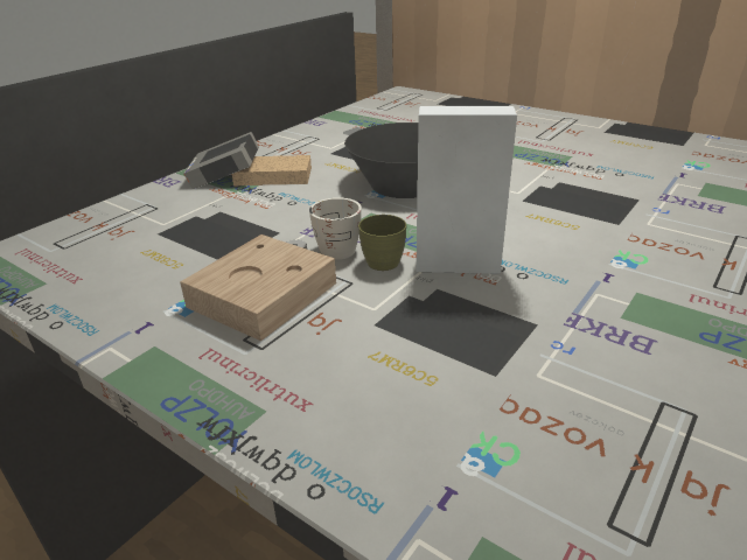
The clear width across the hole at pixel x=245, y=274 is 0.030 m.
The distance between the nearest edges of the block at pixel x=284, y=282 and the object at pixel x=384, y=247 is 0.036 m.
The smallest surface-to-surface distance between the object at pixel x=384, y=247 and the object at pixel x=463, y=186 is 0.010 m.
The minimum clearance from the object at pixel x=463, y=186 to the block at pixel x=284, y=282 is 0.080 m.
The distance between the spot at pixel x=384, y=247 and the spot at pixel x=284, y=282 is 0.106 m.
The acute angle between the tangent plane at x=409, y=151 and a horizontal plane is 61 deg.
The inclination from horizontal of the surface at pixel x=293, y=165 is 1 deg.
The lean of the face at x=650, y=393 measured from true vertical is 90 deg.
